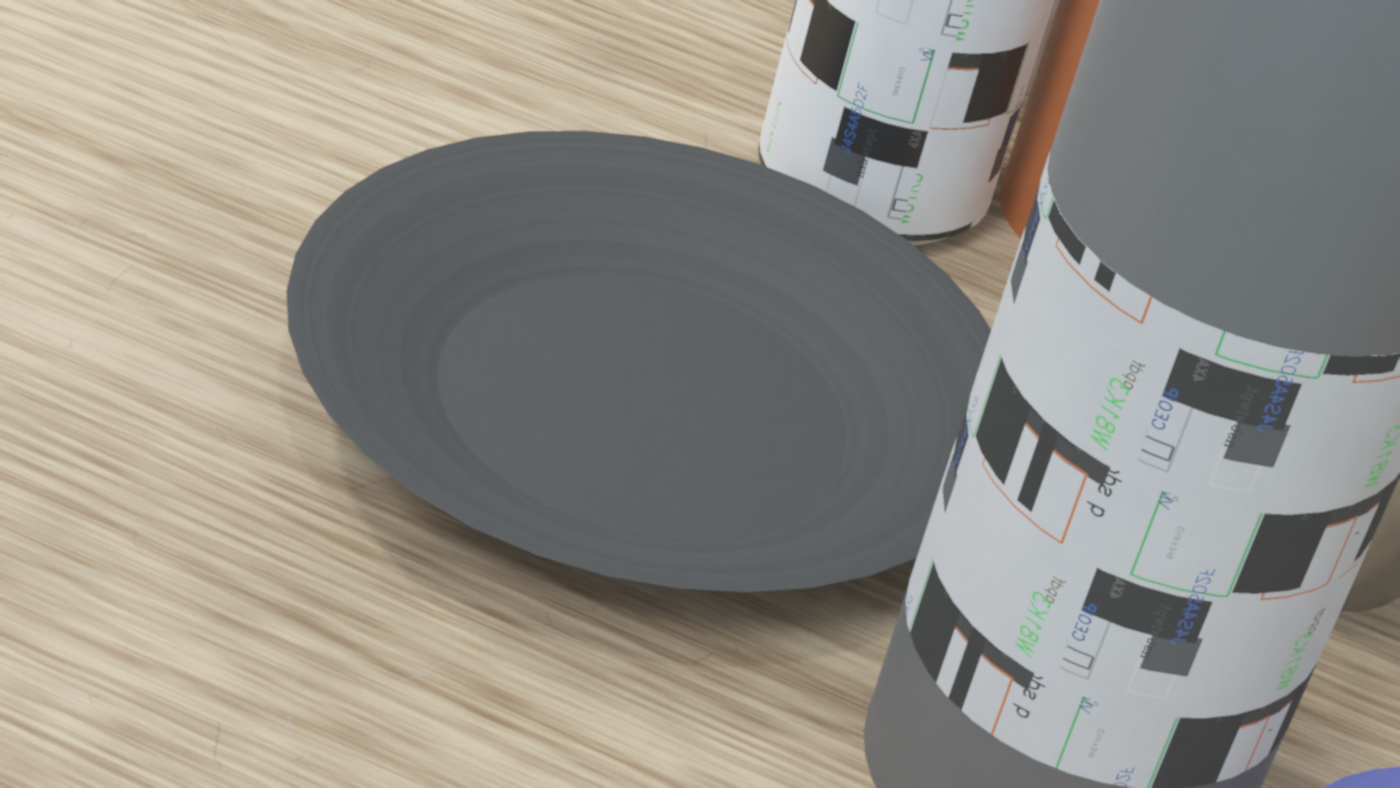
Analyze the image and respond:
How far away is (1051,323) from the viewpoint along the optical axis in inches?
23.07

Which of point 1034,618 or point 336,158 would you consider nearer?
point 1034,618

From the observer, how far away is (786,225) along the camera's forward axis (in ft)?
2.658

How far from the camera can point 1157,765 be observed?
2.048 ft

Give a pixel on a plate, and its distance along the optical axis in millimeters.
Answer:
(639, 357), 772 millimeters

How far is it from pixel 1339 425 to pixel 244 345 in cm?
29.4

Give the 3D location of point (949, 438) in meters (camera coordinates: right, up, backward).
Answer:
(0.062, -0.011, -0.752)

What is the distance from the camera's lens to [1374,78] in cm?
52.4

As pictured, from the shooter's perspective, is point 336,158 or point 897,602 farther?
point 336,158

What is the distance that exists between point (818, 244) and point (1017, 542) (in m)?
0.213

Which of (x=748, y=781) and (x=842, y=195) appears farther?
(x=842, y=195)

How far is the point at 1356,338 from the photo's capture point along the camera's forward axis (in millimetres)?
559

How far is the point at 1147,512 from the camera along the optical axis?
1.923 feet

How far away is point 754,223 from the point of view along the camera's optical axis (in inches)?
31.91

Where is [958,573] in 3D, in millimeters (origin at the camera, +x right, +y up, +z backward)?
(54, -37, -628)

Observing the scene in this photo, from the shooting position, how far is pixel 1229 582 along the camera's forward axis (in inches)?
23.38

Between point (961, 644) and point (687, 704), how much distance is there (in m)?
0.077

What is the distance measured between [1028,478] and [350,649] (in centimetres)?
16.4
